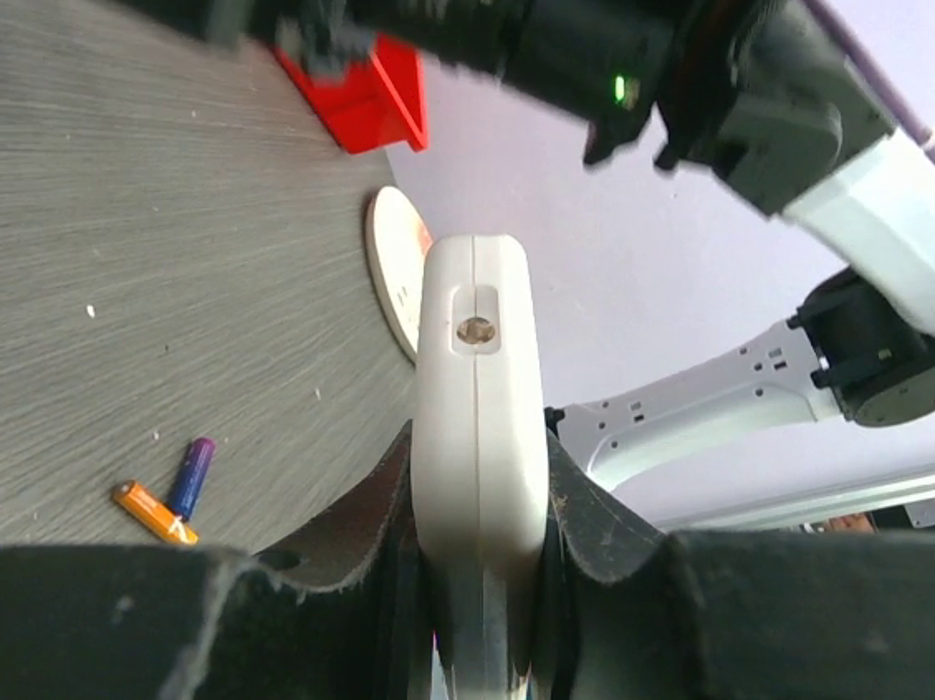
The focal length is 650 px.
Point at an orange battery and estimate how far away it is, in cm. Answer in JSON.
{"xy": [134, 497], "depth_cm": 26.6}
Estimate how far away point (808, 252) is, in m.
0.76
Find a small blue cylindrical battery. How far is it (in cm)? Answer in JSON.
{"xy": [186, 492], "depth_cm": 29.6}
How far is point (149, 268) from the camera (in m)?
0.32
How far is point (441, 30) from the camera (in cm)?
21.7
